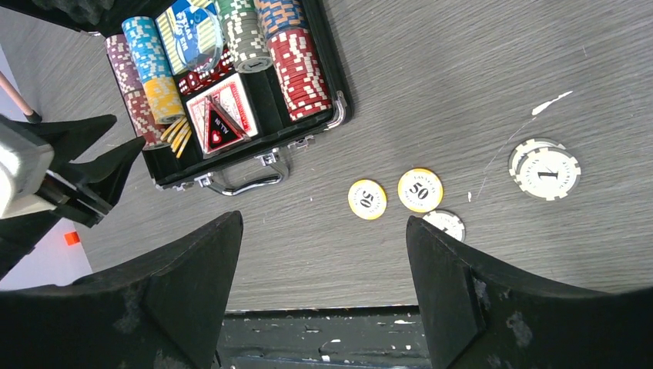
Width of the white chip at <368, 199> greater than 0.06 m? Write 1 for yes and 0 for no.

0

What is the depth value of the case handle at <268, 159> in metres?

approximately 0.336 m

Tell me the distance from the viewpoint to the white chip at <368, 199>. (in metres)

approximately 0.322 m

